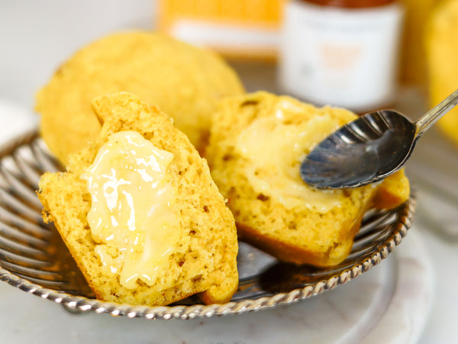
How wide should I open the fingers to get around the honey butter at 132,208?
2.6 centimetres
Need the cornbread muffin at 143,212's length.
7.3 centimetres
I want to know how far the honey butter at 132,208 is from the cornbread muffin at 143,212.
0.4 centimetres
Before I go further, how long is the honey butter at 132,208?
4.8 centimetres
